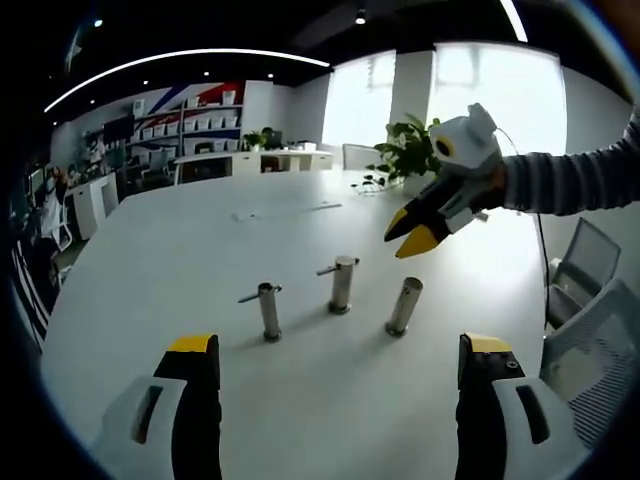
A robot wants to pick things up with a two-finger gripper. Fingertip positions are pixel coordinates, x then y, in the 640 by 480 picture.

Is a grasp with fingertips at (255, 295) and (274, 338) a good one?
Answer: Yes

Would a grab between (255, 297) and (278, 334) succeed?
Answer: Yes

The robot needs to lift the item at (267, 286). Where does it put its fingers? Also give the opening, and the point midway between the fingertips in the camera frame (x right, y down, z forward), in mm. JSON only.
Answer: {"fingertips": [[233, 320], [294, 310]], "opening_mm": 56, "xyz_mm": [-60, 62, 172]}

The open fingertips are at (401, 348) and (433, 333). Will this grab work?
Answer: No

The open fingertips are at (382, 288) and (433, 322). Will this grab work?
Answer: Yes

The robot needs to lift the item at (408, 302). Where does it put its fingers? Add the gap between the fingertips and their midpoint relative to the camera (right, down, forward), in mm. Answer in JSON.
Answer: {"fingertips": [[386, 299], [423, 313]], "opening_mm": 41, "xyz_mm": [71, 61, 197]}

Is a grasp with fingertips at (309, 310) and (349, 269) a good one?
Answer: Yes

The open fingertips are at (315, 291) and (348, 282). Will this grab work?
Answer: No

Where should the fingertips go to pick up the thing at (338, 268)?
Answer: [[315, 274], [369, 297]]

